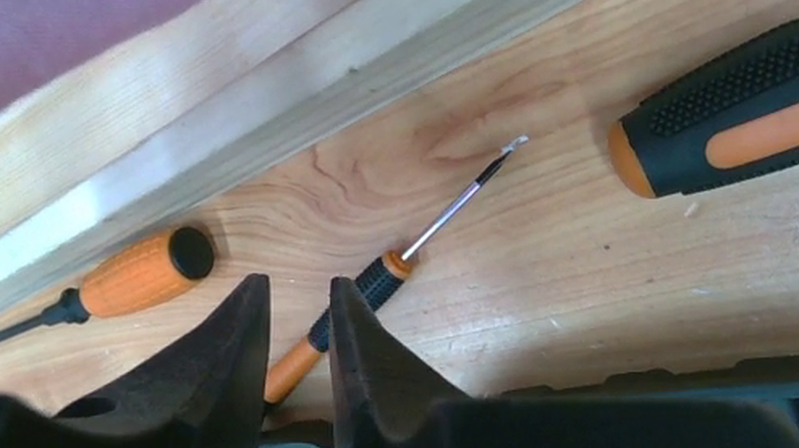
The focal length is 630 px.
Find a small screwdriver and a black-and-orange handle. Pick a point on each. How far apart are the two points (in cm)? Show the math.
Small screwdriver: pixel (152, 272), depth ~ 23.9 cm
Black-and-orange handle: pixel (762, 110), depth ~ 13.8 cm
Difference across the image ~ 16.8 cm
Depth difference = 23.9 - 13.8 = 10.1 cm
Distance = sqrt(difference across the image**2 + depth difference**2) = sqrt(16.8**2 + 10.1**2) = 19.6 cm
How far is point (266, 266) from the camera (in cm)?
24.5
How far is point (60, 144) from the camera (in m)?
0.285
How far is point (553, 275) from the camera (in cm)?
19.3
